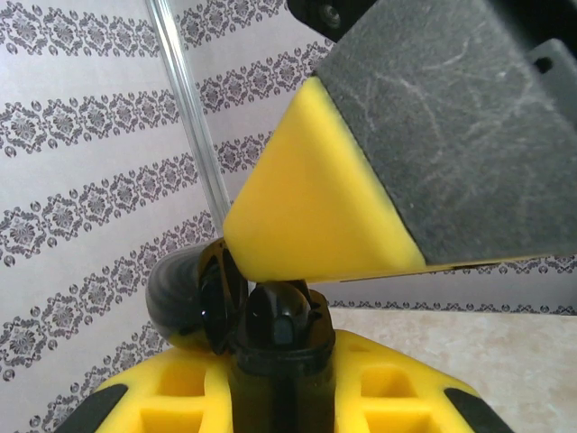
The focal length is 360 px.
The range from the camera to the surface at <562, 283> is 59.9 centimetres.
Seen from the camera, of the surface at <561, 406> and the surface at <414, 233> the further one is the surface at <561, 406>.
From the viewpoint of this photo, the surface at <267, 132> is 72.8 centimetres away.
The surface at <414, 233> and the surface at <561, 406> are 52.9 centimetres apart.
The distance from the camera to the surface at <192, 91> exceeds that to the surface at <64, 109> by 21.2 centimetres.
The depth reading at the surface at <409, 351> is 56.4 centimetres.
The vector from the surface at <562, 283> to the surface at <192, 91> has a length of 78.9 centimetres.
